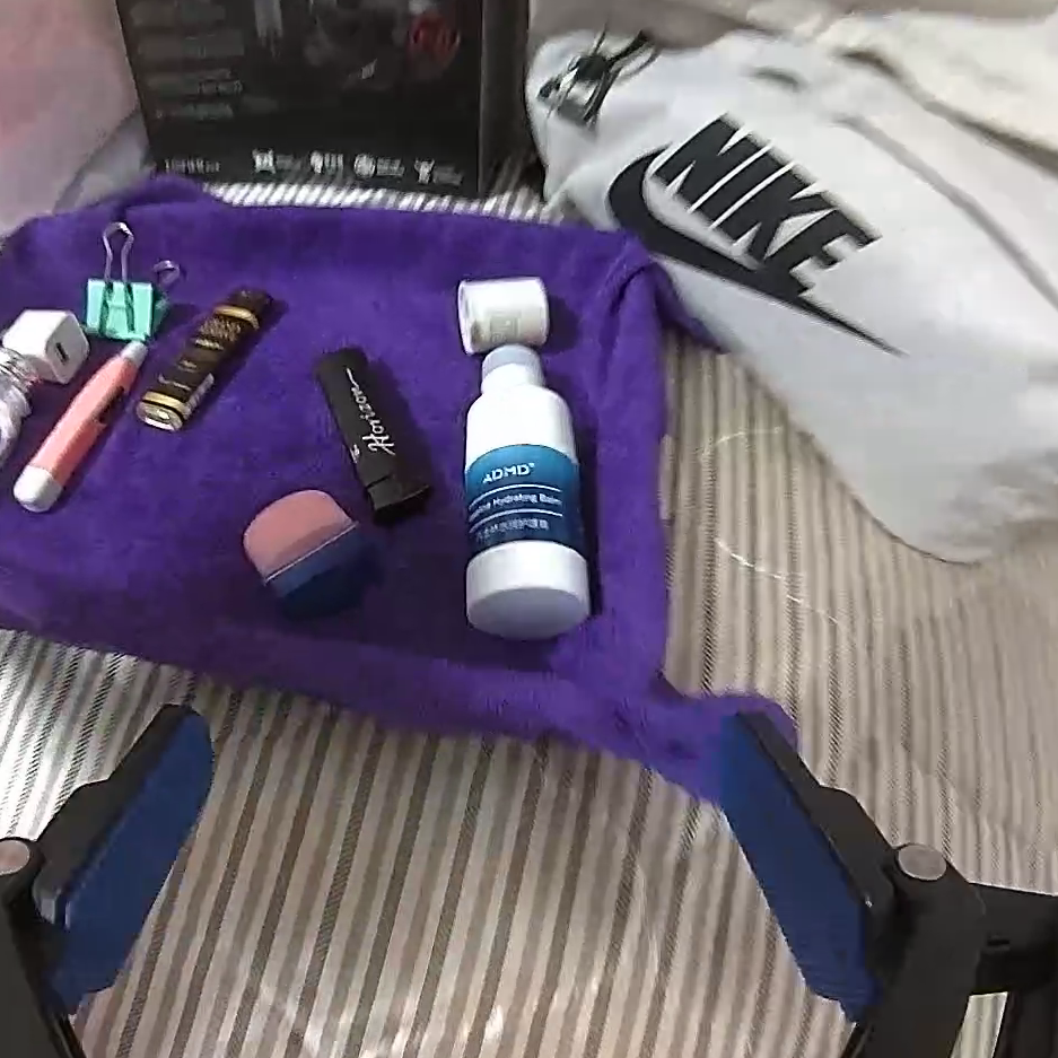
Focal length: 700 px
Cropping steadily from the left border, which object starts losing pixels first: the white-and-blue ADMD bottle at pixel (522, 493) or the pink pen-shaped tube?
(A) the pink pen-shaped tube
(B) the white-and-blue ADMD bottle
(A) the pink pen-shaped tube

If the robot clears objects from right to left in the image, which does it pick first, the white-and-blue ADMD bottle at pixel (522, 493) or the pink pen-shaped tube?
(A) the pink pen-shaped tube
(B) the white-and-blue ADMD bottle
(B) the white-and-blue ADMD bottle

